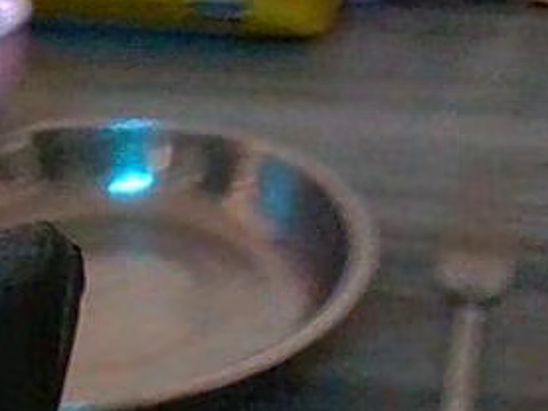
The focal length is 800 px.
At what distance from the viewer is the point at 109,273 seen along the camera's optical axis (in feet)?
0.785

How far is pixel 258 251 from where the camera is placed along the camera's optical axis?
244 millimetres

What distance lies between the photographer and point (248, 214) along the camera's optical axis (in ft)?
0.836

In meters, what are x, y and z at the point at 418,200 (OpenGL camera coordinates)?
(0.053, 0.002, -0.296)

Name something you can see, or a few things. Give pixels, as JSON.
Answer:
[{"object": "steel plate", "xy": [95, 261]}]

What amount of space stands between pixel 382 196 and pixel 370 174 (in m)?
0.022

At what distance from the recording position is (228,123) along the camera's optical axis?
1.183 feet

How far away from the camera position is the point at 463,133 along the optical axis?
1.197ft

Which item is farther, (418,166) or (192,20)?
(192,20)

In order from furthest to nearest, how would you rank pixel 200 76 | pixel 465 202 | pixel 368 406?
pixel 200 76 > pixel 465 202 > pixel 368 406

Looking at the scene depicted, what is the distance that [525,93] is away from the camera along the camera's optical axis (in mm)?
420

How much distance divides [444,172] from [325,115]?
77 mm

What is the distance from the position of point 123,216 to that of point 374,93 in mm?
187

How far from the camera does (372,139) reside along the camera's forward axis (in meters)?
0.352

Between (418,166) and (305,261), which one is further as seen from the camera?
(418,166)

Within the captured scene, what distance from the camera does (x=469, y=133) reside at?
0.365 metres

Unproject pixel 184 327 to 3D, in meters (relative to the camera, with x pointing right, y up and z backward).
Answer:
(-0.025, -0.033, -0.218)

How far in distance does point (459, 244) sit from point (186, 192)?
92 mm
